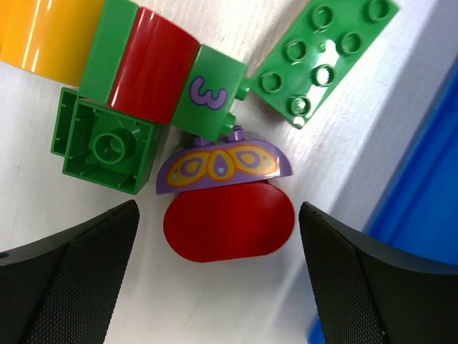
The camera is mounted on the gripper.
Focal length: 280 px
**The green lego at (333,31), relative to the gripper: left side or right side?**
Right.

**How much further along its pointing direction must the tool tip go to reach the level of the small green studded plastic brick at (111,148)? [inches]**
0.2 inches.

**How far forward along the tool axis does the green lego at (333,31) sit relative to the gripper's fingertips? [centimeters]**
3.8 centimeters.

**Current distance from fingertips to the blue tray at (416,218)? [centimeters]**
10.1 centimeters.

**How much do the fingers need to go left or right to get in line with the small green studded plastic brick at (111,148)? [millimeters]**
Left by 45 millimeters.

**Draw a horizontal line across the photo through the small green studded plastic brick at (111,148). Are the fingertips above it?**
No.

